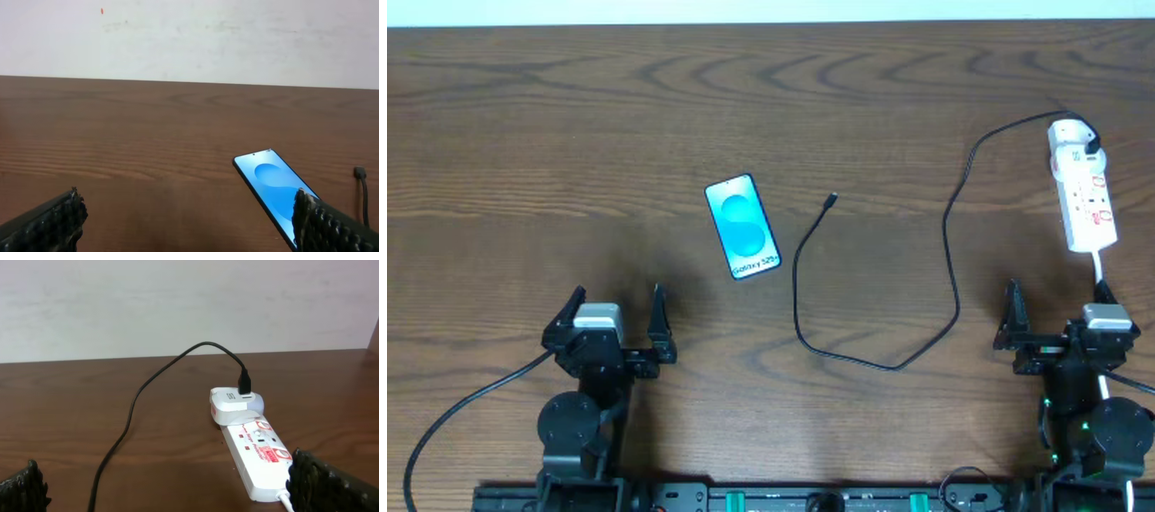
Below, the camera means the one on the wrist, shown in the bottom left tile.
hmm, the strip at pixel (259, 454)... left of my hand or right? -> right
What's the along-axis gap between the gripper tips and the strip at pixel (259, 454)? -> roughly 16.7cm
